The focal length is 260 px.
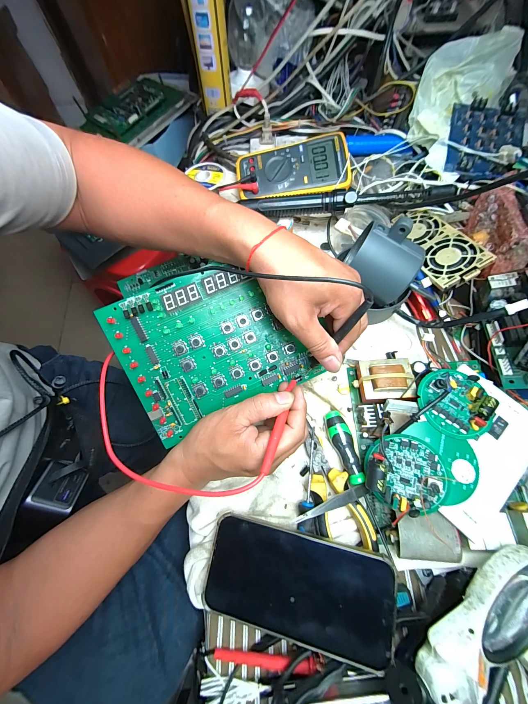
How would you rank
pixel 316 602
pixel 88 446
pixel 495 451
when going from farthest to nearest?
pixel 88 446 > pixel 495 451 > pixel 316 602

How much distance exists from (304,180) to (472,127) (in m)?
0.26

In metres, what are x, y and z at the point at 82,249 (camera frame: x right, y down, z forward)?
(-0.414, -0.234, 0.583)

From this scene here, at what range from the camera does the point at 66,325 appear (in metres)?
1.17

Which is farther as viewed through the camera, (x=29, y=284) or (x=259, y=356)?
(x=29, y=284)

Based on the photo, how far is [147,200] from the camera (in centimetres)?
23.0

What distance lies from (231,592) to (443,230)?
1.588 feet

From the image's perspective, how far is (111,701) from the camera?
236 mm

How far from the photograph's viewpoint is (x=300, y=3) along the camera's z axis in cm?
48.3

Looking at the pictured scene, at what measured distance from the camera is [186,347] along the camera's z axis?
271 mm

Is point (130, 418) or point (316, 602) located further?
point (130, 418)

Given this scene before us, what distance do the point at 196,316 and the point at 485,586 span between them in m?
0.34

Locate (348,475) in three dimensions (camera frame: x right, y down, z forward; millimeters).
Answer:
(90, 132, 271)

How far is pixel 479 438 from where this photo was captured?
0.831 ft

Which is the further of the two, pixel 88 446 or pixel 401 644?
pixel 88 446

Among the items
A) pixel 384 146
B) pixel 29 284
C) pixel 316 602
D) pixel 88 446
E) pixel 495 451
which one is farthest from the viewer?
pixel 29 284

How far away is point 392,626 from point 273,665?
11.3cm

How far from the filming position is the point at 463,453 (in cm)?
24.9

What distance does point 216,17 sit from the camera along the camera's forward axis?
42.5 centimetres

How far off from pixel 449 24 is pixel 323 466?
682mm

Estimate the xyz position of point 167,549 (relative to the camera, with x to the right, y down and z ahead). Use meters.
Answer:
(-0.115, 0.237, 0.306)

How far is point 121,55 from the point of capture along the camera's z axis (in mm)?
764

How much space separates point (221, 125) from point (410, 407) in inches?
23.73
